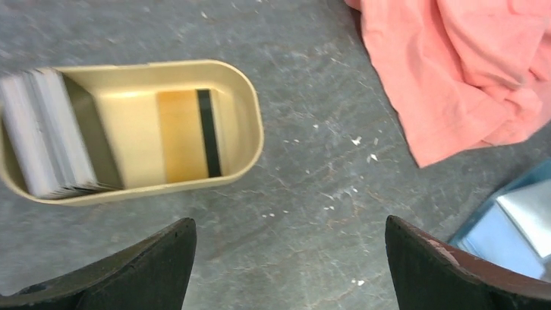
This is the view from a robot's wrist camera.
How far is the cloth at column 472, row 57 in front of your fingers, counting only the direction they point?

23.9 cm

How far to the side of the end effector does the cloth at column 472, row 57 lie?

Right by 19.2 cm

